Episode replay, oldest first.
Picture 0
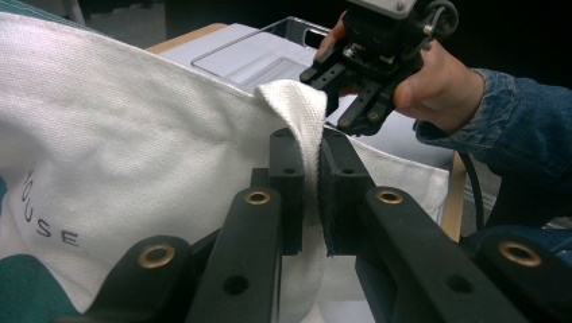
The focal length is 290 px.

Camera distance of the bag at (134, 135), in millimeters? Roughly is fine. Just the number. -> 124
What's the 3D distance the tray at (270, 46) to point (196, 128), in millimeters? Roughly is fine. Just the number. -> 543
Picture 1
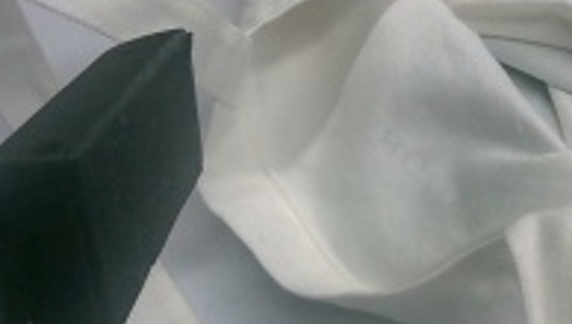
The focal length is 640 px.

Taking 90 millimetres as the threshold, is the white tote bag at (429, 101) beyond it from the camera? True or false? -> true
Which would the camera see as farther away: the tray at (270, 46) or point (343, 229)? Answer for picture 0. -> tray at (270, 46)
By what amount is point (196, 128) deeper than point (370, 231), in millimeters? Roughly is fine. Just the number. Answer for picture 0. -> 46
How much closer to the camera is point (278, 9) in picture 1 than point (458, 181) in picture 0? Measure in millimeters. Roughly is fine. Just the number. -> 154
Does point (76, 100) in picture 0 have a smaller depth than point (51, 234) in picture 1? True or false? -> false
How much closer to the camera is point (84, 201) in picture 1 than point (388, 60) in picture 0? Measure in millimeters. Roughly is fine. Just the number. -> 162
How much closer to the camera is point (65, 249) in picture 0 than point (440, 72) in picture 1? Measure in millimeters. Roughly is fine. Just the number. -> 107
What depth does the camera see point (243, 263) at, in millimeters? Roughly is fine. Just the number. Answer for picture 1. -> 241
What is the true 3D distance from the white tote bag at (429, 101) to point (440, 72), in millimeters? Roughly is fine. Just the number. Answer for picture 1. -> 11
